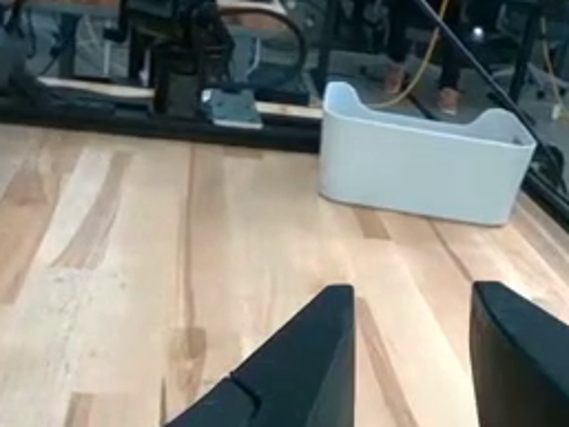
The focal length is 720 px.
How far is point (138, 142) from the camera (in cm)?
71.4
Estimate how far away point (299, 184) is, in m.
0.68
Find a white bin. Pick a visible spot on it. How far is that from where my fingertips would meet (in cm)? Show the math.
Where the fingertips would meet: pixel (433, 328), depth ≈ 10.9 cm
White bin: pixel (415, 164), depth ≈ 63.5 cm
Ahead = object depth - fingertip depth = 63.5 - 10.9 = 52.6 cm
Right of the fingertips ≈ 3.5 cm
Down from the fingertips ≈ -5.5 cm
Straight-line distance = √(ahead² + right² + down²) = √(52.6² + 3.5² + (-5.5)²) = 53.0 cm
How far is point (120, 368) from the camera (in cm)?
38.2
